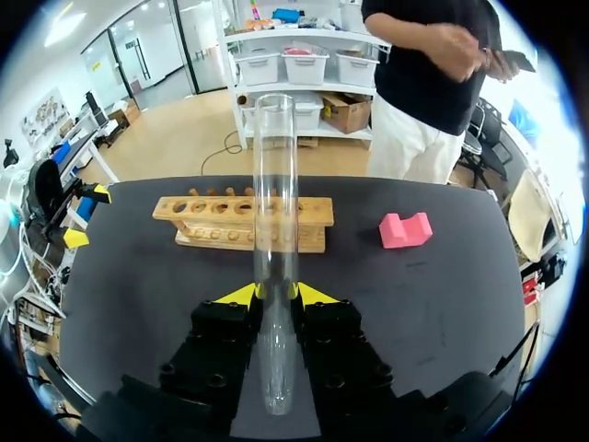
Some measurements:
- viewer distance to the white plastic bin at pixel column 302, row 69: 99.5 centimeters
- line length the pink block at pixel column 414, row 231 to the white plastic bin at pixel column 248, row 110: 143.5 centimeters
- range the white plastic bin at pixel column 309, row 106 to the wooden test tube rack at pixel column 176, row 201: 135.2 centimeters
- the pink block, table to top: 4.1 centimeters
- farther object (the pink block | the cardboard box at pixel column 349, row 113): The cardboard box
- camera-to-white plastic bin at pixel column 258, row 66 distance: 101.1 centimeters
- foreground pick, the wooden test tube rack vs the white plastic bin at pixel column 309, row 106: The wooden test tube rack
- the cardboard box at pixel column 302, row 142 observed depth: 156.8 centimeters
